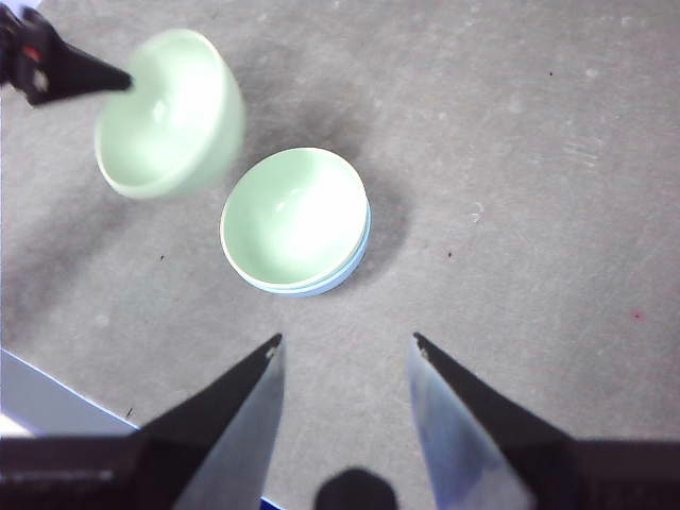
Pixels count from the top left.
### left or right to line up w/ the green bowl at pixel <168, 135>? Use a full sentence.
From the hand's current position, the green bowl at pixel <168, 135> is to the left.

### Give the vertical distance between the gripper's pointing direction and the green bowl at pixel <168, 135> in the hand-mounted camera view. Roughly is fine. Use a full sentence.
The up/down offset of the green bowl at pixel <168, 135> from the tool axis, in the end effector's frame, is 13 millimeters up.

### Project the fingertip-to-green bowl at pixel <168, 135> vector onto the approach axis: how long is it? Roughly is fine. Use a full sentence.
Looking down the gripper's axis, the fingertips are behind the green bowl at pixel <168, 135> by 343 millimeters.

